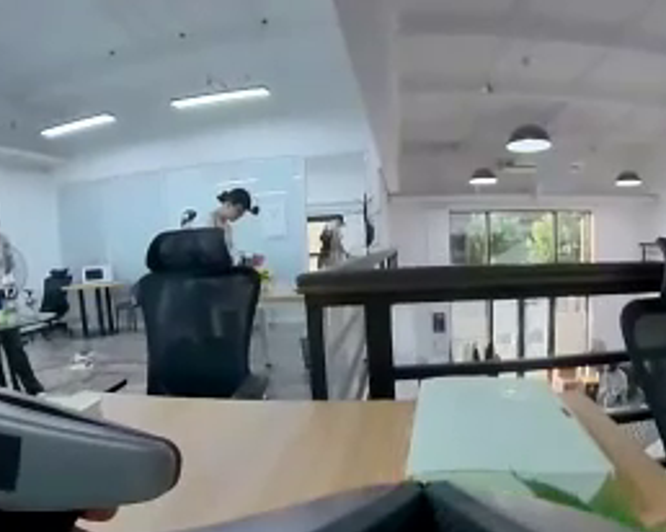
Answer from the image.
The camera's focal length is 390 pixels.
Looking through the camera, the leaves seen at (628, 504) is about thirty-two centimetres away.
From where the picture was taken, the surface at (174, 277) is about one hundred fifty-eight centimetres away.
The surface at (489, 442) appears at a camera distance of forty-three centimetres.
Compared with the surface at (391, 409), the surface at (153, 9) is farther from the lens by three hundred thirteen centimetres.
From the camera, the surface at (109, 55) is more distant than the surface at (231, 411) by three hundred eighty-five centimetres.
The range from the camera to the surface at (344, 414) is seventy-one centimetres.
